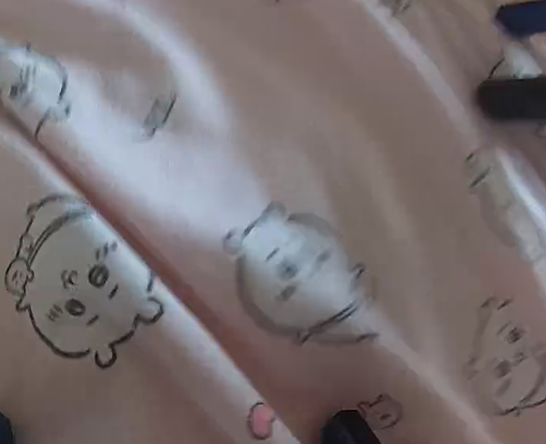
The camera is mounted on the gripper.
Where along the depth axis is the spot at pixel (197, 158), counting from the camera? 5 inches
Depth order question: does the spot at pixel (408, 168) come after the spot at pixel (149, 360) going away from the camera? yes
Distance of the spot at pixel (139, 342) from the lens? 4 inches
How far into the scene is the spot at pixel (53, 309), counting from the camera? 4 inches
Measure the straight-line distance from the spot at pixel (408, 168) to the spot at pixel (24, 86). 4 inches
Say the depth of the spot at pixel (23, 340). 4 inches
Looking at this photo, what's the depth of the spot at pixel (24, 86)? 4 inches
